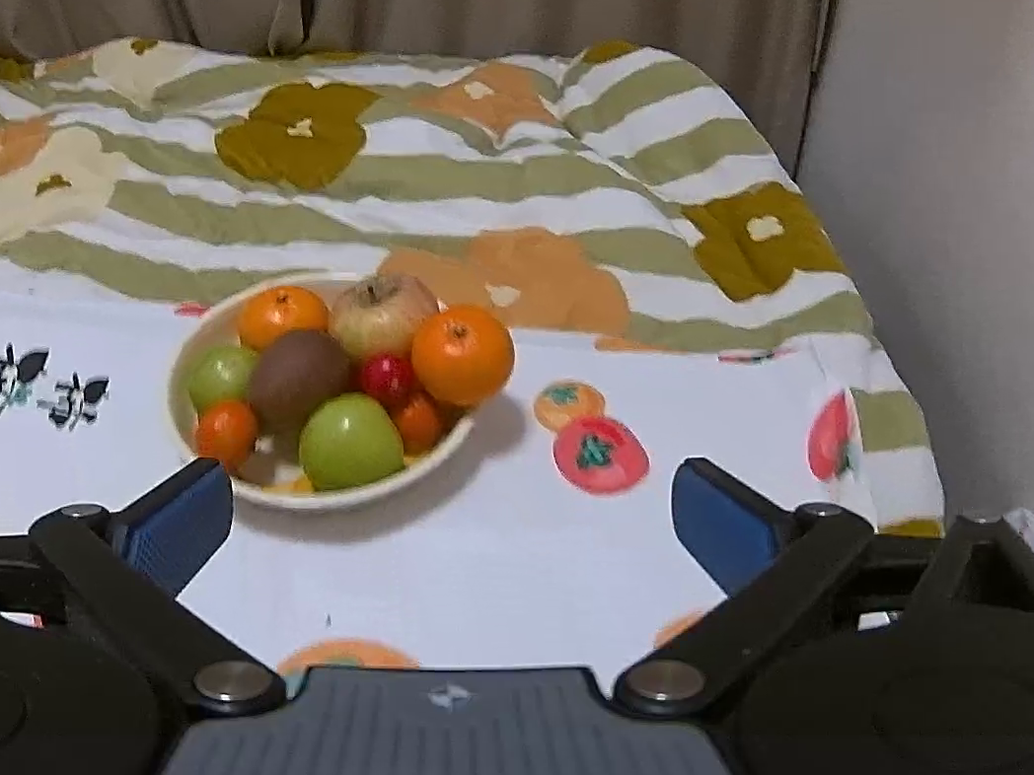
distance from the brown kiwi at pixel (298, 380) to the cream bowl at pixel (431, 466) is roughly nine centimetres
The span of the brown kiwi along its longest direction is seven centimetres.
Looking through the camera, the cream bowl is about thirty-eight centimetres away.
